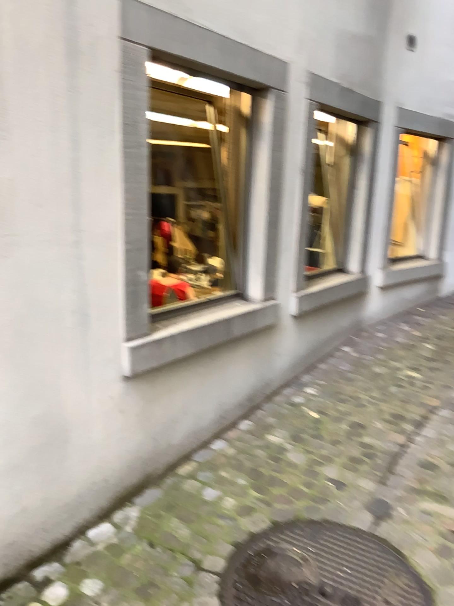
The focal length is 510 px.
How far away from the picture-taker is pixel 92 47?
172cm

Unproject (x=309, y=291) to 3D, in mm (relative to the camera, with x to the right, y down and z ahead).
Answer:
(533, -33, 3217)

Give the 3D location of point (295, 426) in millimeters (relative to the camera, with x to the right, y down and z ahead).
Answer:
(392, 731, 2848)

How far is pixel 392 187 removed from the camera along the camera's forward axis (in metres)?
4.03

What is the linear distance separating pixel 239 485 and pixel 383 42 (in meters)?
3.11

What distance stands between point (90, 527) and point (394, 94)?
3533mm

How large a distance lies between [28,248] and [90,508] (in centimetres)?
108

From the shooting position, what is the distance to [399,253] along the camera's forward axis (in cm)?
430

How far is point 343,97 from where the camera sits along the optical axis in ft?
10.3

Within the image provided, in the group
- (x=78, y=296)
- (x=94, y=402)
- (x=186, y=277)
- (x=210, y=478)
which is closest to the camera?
(x=78, y=296)

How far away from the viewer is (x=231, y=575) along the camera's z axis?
1.85 meters

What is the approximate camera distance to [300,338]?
3.21 metres

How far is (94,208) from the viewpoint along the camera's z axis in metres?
1.84

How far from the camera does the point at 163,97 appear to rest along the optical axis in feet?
8.36

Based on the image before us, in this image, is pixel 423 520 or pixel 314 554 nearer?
pixel 314 554

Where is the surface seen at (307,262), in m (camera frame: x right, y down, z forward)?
(0.51, -0.21, 3.19)

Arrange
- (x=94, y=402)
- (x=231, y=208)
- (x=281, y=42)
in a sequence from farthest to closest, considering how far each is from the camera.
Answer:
(x=231, y=208), (x=281, y=42), (x=94, y=402)

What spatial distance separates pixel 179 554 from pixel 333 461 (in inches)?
37.0

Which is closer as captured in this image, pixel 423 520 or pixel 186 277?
pixel 423 520

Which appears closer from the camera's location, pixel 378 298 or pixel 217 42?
pixel 217 42

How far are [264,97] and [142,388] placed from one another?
1702 mm

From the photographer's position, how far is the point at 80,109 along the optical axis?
5.66 feet

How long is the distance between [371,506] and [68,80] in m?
2.07
